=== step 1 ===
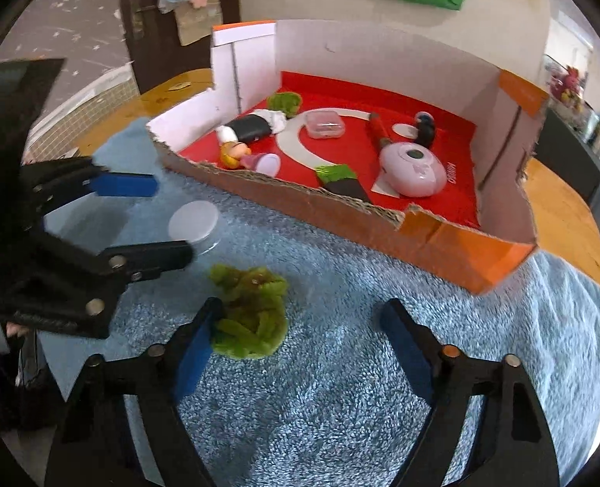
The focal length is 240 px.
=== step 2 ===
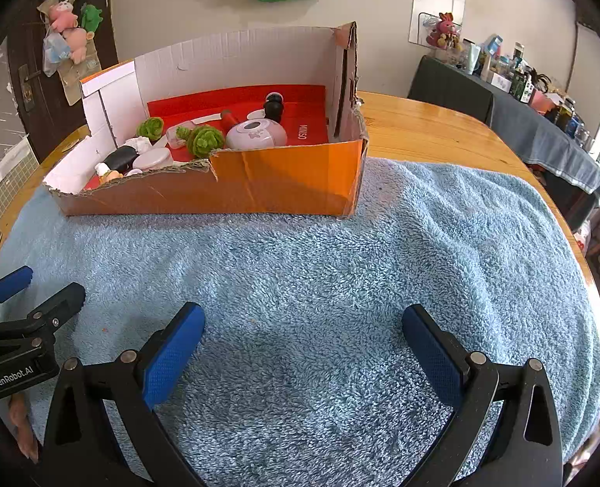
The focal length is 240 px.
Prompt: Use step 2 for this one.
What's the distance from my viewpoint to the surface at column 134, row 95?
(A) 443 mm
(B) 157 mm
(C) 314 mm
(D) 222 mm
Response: (D)

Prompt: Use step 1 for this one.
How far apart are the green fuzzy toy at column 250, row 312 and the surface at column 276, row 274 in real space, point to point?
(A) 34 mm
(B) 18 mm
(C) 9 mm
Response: (A)

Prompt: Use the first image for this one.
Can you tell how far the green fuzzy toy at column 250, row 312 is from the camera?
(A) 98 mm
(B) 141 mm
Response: (A)

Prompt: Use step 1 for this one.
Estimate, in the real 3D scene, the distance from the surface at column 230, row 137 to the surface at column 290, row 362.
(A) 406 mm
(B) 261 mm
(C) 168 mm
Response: (C)

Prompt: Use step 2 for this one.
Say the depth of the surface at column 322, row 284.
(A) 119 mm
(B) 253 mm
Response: (A)

